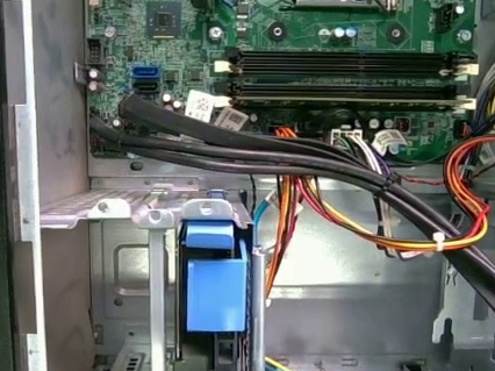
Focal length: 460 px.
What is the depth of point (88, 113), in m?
0.293
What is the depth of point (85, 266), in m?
0.305
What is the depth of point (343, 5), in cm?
28.2
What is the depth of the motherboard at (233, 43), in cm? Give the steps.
Physical size ≈ 24.3 cm
Opposite edges: (87, 43), (472, 43)
Size in the image = 472 - 87 = 385 px
Distance from the camera = focal length * physical size / size in the image = 460 * 24.3 / 385 = 29.0 cm
